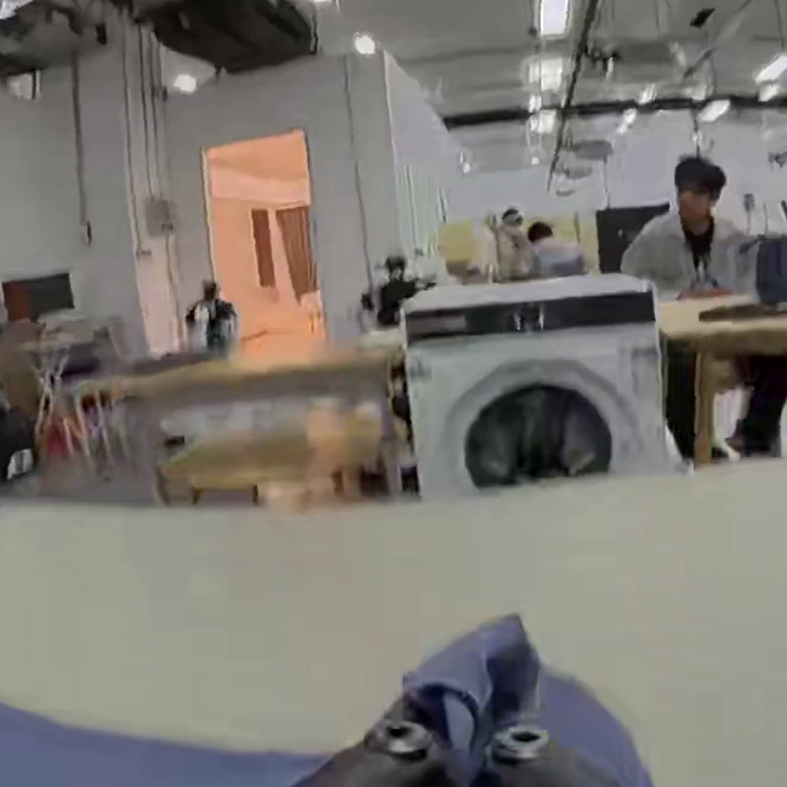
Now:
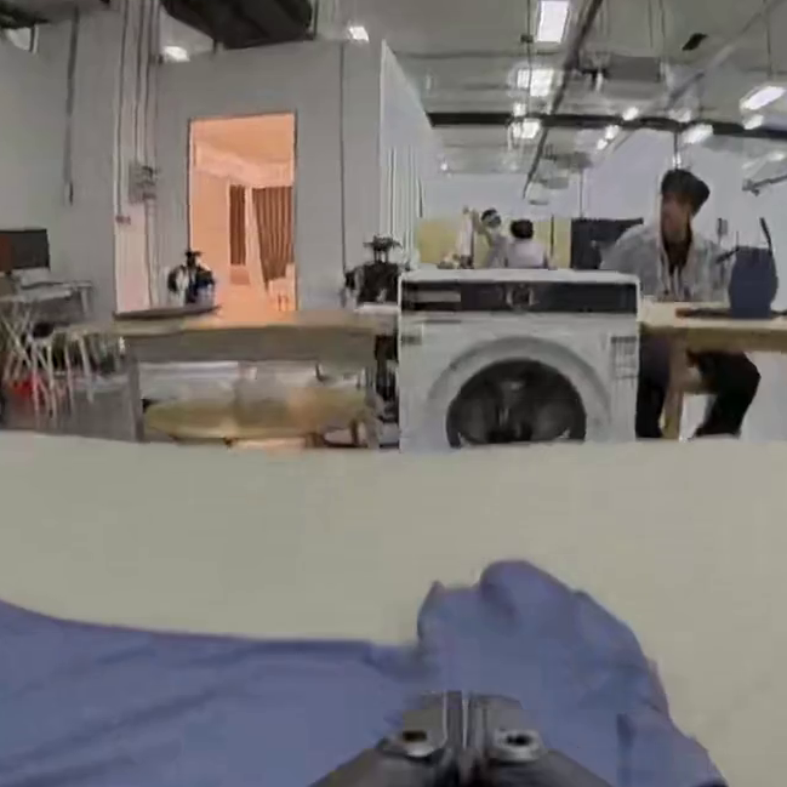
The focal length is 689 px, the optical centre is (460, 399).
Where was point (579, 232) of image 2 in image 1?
[604, 223]
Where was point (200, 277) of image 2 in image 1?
[221, 310]
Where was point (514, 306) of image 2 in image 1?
[524, 326]
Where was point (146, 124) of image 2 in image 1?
[157, 157]
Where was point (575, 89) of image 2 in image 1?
[587, 77]
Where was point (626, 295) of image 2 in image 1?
[642, 303]
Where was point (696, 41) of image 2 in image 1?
[703, 17]
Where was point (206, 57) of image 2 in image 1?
[211, 85]
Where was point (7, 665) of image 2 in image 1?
out of view
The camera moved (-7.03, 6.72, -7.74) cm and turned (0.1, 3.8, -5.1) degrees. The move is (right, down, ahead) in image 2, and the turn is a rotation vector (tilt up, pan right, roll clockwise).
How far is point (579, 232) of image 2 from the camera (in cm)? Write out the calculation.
Match in image 1: (604, 223)
Lens distortion: small
With the camera's turn undone = (604, 223) rotated by (-0.1, -3.8, 5.1) degrees = (572, 238)
Shift in x = 572 − 579 = -7 px, too small to triangulate
Depth ≈ 828.5 cm
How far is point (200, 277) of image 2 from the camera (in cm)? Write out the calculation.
Match in image 1: (221, 310)
Lens distortion: too large to triangulate
Depth ≈ 380.5 cm
